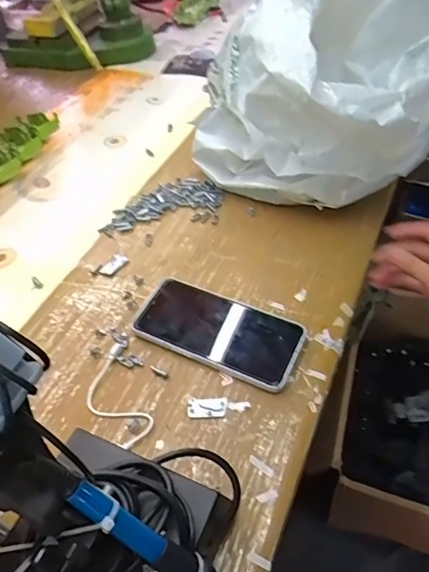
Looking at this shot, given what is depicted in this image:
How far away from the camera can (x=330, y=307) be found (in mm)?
491

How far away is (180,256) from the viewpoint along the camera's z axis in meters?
0.545

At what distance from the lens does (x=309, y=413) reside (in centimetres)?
40.9

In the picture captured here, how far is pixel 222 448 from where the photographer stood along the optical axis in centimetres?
39.2

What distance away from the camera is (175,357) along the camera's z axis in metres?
0.453

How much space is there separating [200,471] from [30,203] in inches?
17.36

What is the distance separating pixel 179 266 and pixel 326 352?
196mm

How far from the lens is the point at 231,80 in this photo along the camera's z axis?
0.529m

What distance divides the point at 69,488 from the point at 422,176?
862 millimetres

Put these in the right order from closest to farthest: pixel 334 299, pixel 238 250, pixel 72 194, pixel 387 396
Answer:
1. pixel 334 299
2. pixel 238 250
3. pixel 72 194
4. pixel 387 396

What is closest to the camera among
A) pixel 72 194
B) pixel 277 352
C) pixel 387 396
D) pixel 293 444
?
pixel 293 444

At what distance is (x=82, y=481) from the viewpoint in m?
0.240

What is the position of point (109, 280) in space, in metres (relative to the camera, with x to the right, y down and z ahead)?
(-0.122, -0.006, 0.525)

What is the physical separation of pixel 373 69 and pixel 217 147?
0.293m

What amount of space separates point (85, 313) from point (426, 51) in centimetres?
52.6

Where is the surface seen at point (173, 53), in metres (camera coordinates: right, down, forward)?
(-0.085, -0.477, 0.937)

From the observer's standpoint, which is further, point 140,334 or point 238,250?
point 238,250

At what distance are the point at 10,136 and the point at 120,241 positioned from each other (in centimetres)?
32.3

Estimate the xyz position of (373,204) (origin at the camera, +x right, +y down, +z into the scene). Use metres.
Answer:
(0.190, -0.098, 0.551)

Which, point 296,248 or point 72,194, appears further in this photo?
point 72,194

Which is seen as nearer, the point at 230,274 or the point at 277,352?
the point at 277,352

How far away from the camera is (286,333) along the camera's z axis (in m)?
0.451

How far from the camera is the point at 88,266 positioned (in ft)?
1.774
